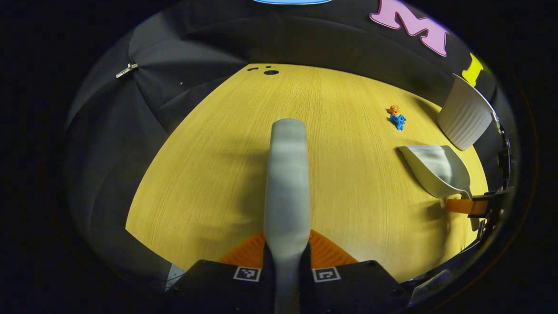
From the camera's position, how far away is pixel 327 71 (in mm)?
485

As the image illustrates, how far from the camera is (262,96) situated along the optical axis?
35.8 cm

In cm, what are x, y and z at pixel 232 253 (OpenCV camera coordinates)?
(-3.5, 7.9, 8.6)

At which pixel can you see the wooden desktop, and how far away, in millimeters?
[209,177], 221 millimeters

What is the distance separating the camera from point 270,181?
12.2 centimetres

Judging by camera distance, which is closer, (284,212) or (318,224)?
(284,212)

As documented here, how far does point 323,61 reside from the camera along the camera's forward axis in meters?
0.486

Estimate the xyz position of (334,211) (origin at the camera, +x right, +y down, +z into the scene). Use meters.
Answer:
(0.075, 0.084, 0.185)

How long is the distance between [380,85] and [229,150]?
61.6 centimetres

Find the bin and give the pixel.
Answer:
(464, 118)

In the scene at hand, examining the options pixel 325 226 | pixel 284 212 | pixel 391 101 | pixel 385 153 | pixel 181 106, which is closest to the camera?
pixel 284 212

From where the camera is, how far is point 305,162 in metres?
0.131

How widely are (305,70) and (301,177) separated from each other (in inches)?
21.14

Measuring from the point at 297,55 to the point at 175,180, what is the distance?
0.628 metres

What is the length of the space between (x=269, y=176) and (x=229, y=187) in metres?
0.113

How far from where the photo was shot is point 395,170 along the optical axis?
22.0 centimetres

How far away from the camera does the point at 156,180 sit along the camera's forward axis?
0.718 feet

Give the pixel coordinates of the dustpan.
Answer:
(435, 170)

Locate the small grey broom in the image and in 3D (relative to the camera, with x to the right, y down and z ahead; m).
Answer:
[287,177], at (0.006, 0.019, 0.122)

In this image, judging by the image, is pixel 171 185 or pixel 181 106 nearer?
pixel 171 185

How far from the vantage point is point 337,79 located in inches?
17.21
